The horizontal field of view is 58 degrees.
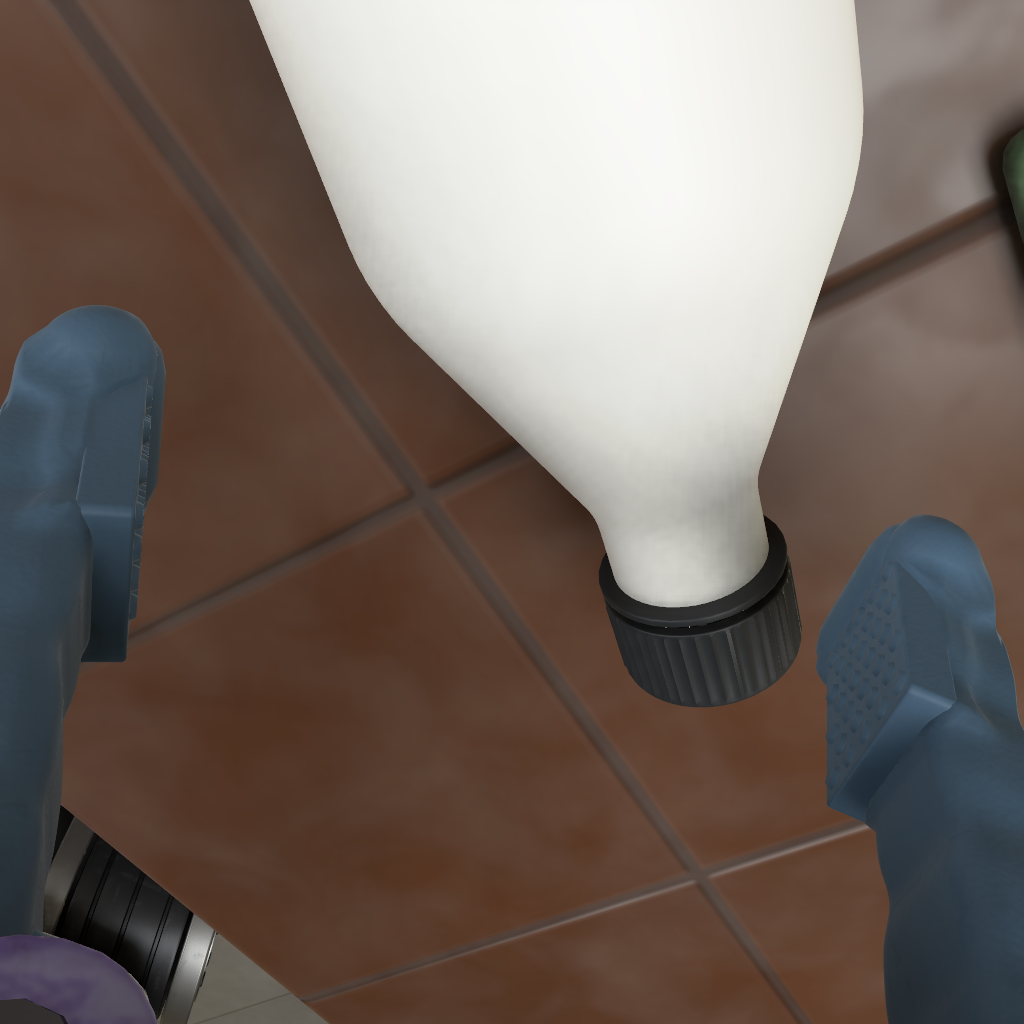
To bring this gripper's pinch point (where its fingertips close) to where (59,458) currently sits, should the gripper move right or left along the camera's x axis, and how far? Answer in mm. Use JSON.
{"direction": "left", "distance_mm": 49}

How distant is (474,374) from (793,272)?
4.2 centimetres

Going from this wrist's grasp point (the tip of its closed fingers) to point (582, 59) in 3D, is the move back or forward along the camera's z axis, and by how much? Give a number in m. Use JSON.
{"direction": "back", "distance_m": 0.045}

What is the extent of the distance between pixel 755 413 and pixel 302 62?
7.4 centimetres

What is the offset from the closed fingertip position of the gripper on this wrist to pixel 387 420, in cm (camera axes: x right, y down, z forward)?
(-2.7, -1.7, 5.8)

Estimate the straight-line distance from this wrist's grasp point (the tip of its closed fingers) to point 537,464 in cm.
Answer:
6.3

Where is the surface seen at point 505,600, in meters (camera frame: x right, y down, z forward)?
(-0.002, 0.021, 0.219)

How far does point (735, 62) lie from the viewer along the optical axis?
95 mm

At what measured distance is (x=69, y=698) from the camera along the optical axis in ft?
0.300

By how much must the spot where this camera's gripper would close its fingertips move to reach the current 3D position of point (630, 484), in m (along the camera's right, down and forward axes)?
(0.016, -0.002, 0.001)

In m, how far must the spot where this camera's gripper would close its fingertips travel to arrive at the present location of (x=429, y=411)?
0.062

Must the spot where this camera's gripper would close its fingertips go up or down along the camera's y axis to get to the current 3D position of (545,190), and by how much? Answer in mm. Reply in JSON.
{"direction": "up", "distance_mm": 32}

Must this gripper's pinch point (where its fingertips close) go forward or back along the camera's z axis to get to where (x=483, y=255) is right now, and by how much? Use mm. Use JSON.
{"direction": "back", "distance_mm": 31}

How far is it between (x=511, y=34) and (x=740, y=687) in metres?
0.113

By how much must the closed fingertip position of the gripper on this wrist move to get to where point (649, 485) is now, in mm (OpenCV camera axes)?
(19, -2, 0)

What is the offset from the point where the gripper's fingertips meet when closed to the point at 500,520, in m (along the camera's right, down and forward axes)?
(-0.004, 0.004, 0.071)

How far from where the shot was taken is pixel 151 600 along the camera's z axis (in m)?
0.221

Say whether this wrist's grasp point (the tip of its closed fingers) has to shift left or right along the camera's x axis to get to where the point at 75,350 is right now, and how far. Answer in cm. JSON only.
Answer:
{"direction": "left", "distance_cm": 5.3}

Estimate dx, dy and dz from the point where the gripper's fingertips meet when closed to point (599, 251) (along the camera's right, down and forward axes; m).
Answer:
(0.008, -0.026, -0.034)

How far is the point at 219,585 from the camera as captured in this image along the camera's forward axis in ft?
0.715
